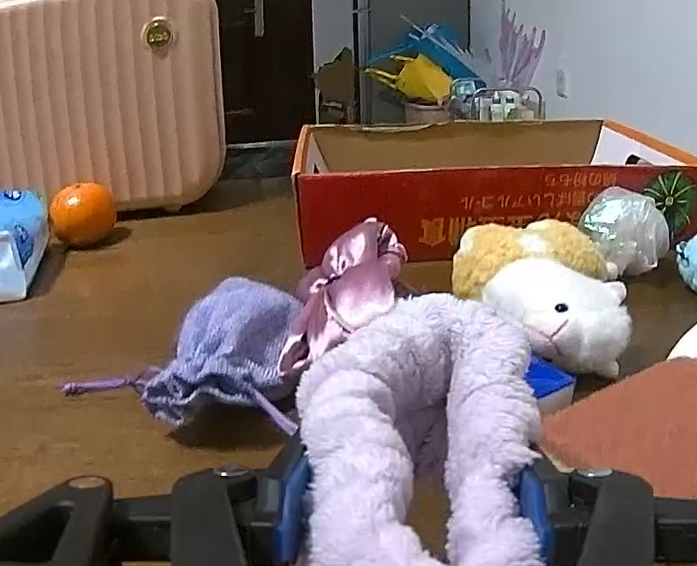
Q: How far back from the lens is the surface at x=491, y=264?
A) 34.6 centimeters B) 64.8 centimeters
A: A
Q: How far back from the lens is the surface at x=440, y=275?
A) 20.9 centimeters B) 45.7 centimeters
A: B
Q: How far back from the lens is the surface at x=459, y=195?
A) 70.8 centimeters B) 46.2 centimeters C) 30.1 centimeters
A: B
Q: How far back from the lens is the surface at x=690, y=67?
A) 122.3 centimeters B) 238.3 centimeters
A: A
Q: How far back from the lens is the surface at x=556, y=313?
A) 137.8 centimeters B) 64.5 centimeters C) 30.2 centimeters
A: C
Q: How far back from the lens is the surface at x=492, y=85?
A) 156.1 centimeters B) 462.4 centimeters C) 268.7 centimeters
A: C
